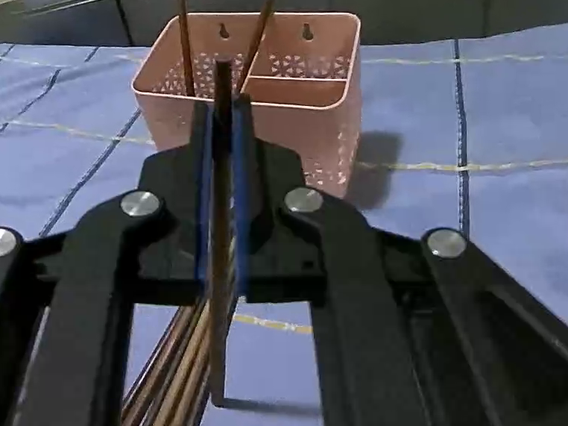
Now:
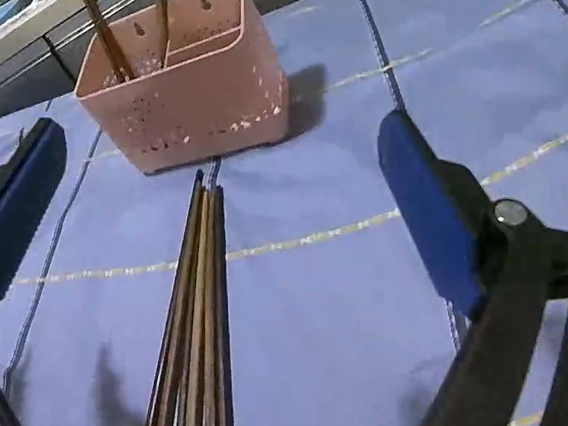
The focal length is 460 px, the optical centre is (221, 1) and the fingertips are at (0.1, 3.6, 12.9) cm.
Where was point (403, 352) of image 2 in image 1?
out of view
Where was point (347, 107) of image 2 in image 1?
[413, 198]
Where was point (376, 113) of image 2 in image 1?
[439, 217]
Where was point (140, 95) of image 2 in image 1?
[205, 109]
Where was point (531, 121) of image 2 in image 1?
out of view
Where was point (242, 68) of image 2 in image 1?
[328, 129]
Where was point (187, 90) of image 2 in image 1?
[259, 126]
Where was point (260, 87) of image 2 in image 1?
[338, 154]
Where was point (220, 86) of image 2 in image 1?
[296, 135]
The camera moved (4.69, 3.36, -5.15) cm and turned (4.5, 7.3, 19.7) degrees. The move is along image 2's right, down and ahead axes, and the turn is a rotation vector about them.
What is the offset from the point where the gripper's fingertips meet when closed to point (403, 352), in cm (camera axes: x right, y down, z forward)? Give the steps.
Same point in image 1: out of view, so can't triangulate
Depth: about 17.5 cm
Right of the camera: about 9.5 cm
Down from the camera: about 18.5 cm
Offset = (right, down, depth) - fingertips = (9.5, 18.5, 17.5) - (0.1, 3.6, 12.9) = (9.4, 14.9, 4.6) cm
Between the fingers? no
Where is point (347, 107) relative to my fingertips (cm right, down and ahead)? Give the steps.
Same point in image 1: (413, 198)
Lens distortion: too large to triangulate
Depth: about 36.3 cm
Right of the camera: about 10.4 cm
Down from the camera: about 8.8 cm
Offset = (right, down, depth) - fingertips = (10.4, 8.8, 36.3) - (0.1, 3.6, 12.9) = (10.3, 5.2, 23.4) cm
Between the fingers? no
